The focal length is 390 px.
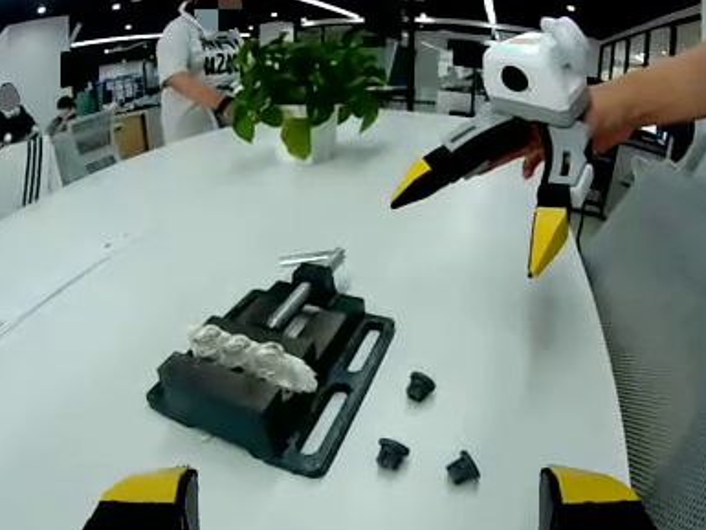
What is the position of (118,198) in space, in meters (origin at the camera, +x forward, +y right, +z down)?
(0.695, -0.487, -0.150)

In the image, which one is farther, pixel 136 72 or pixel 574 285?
pixel 136 72

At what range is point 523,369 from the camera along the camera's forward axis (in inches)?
10.68

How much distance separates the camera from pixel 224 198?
63.2cm

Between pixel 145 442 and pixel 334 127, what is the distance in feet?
2.50

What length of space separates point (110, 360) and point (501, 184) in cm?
72.6

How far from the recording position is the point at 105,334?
1.008 feet

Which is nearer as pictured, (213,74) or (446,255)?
(446,255)

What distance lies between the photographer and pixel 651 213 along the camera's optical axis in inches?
12.81

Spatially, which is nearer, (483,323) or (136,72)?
(483,323)

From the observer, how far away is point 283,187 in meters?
0.67

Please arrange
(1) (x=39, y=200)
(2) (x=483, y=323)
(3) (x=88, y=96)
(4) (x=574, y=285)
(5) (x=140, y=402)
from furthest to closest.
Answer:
(3) (x=88, y=96) → (1) (x=39, y=200) → (4) (x=574, y=285) → (2) (x=483, y=323) → (5) (x=140, y=402)

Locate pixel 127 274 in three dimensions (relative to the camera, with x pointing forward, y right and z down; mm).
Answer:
(410, -271, 5)

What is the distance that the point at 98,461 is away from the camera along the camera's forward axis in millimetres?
189

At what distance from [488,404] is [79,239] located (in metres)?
0.62

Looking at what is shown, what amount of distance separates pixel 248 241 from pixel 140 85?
20.440 feet

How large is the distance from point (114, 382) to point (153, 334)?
6.3 cm

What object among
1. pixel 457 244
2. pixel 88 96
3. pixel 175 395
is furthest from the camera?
pixel 88 96

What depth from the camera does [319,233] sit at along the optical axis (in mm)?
493

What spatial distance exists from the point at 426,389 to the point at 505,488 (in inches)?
3.38

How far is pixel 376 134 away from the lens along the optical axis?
118.8 centimetres

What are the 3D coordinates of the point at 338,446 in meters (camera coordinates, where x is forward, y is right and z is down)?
(0.211, -0.009, 0.107)

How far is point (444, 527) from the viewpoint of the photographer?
0.538 ft
